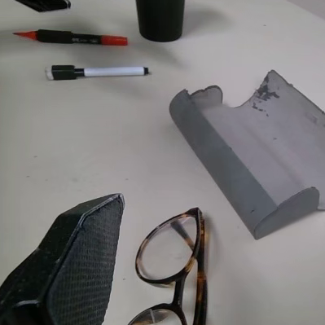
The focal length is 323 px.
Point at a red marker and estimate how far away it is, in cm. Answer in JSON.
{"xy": [73, 38], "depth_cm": 40.8}
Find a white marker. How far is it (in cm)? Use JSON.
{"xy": [97, 72], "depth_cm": 36.0}
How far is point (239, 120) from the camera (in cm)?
32.3
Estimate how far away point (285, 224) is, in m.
0.243
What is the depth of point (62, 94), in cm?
33.7
